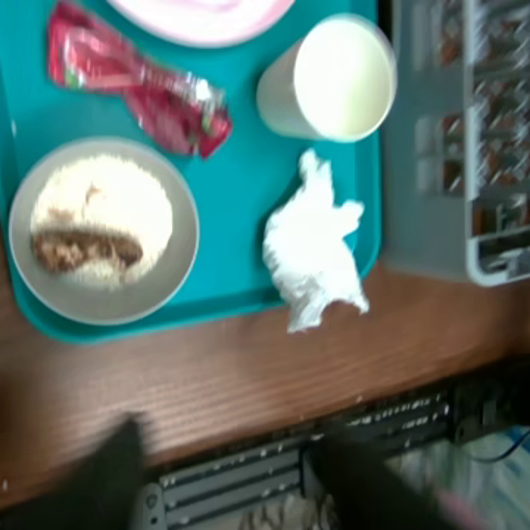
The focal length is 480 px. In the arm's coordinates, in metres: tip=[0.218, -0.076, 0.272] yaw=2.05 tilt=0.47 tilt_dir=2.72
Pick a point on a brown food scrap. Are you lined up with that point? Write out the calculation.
Brown food scrap: at (65, 248)
Going straight down, the gripper lands at: (99, 257)
Offset right in the image ≈ -0.021 m
Offset up in the image ≈ 0.007 m
Image right, in the arm's axes = (cos(yaw), sin(yaw)) = (cos(2.05), sin(2.05)) = (-0.461, 0.887)
Image up, in the arm's axes = (-sin(yaw), cos(yaw)) = (-0.887, -0.461)
Move = offset right × image right + offset up × image up = -0.021 × (-0.461, 0.887) + 0.007 × (-0.887, -0.461) = (0.003, -0.022) m
New position = tip + move = (0.218, -0.076) + (0.003, -0.022) = (0.221, -0.098) m
Length of the move = √(0.003² + (-0.022)²) = 0.022 m
Lined up (within 0.02 m)? 0.022 ≥ 0.02, so no
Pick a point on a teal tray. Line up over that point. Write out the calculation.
Teal tray: at (39, 117)
Going straight down, the gripper lands at: (99, 257)
Offset right in the image ≈ -0.033 m
Offset up in the image ≈ 0.094 m
Image right, in the arm's axes = (cos(yaw), sin(yaw)) = (cos(2.05), sin(2.05)) = (-0.461, 0.887)
Image up, in the arm's axes = (-sin(yaw), cos(yaw)) = (-0.887, -0.461)
Move = offset right × image right + offset up × image up = -0.033 × (-0.461, 0.887) + 0.094 × (-0.887, -0.461) = (-0.068, -0.073) m
New position = tip + move = (0.218, -0.076) + (-0.068, -0.073) = (0.150, -0.149) m
Length of the move = √((-0.068)² + (-0.073)²) = 0.100 m
Already lined up (within 0.02 m)? 0.100 ≥ 0.02, so no
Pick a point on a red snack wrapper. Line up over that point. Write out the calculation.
Red snack wrapper: at (94, 61)
Going straight down, the gripper lands at: (99, 257)
Offset right in the image ≈ 0.003 m
Offset up in the image ≈ 0.130 m
Image right, in the arm's axes = (cos(yaw), sin(yaw)) = (cos(2.05), sin(2.05)) = (-0.461, 0.887)
Image up, in the arm's axes = (-sin(yaw), cos(yaw)) = (-0.887, -0.461)
Move = offset right × image right + offset up × image up = 0.003 × (-0.461, 0.887) + 0.130 × (-0.887, -0.461) = (-0.117, -0.057) m
New position = tip + move = (0.218, -0.076) + (-0.117, -0.057) = (0.101, -0.133) m
Length of the move = √((-0.117)² + (-0.057)²) = 0.130 m
Already lined up (within 0.02 m)? 0.130 ≥ 0.02, so no
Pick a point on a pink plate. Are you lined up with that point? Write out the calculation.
Pink plate: at (196, 22)
Going straight down, the gripper lands at: (99, 257)
Offset right in the image ≈ 0.075 m
Offset up in the image ≈ 0.163 m
Image right, in the arm's axes = (cos(yaw), sin(yaw)) = (cos(2.05), sin(2.05)) = (-0.461, 0.887)
Image up, in the arm's axes = (-sin(yaw), cos(yaw)) = (-0.887, -0.461)
Move = offset right × image right + offset up × image up = 0.075 × (-0.461, 0.887) + 0.163 × (-0.887, -0.461) = (-0.179, -0.009) m
New position = tip + move = (0.218, -0.076) + (-0.179, -0.009) = (0.039, -0.085) m
Length of the move = √((-0.179)² + (-0.009)²) = 0.179 m
Lined up (within 0.02 m)? 0.179 ≥ 0.02, so no
